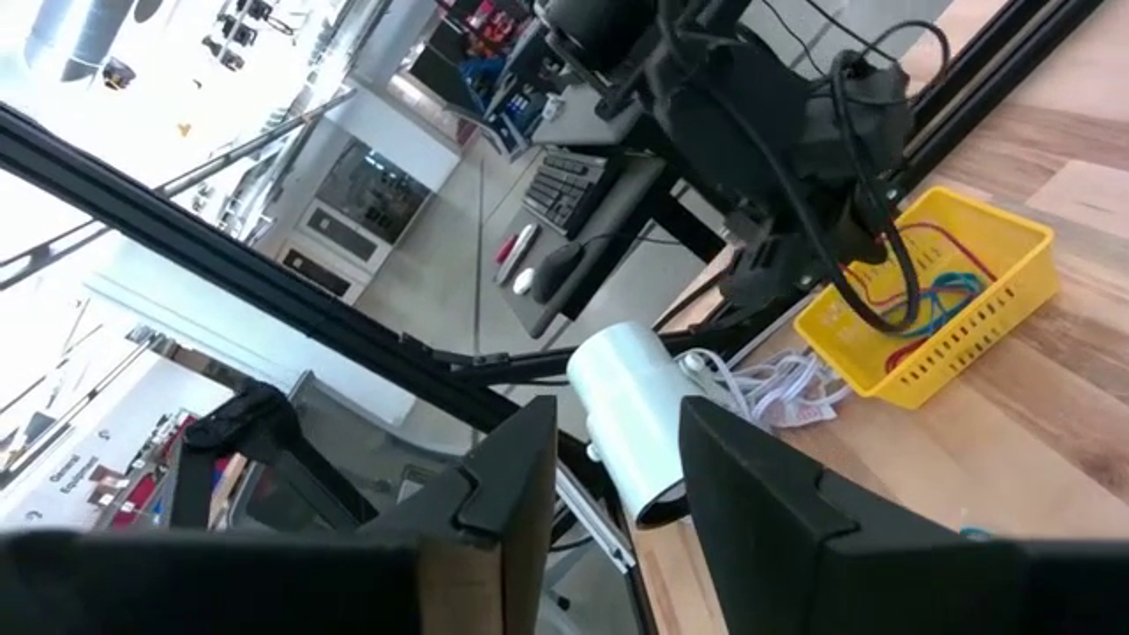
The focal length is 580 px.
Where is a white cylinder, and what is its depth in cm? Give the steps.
Pixel: (628, 381)
Endpoints: (614, 325), (680, 515)
Size in the image = sqrt((680 - 614)^2 + (515 - 325)^2) = 201 px
Actual size: about 17.0 cm
Depth = focal length * actual size / size in the image = 580 * 17.0 / 201 = 49.1 cm
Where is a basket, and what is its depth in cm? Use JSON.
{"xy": [1001, 237], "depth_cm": 40.0}
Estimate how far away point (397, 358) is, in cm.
55.1
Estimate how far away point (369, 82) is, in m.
4.667
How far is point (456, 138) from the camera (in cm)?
513.2
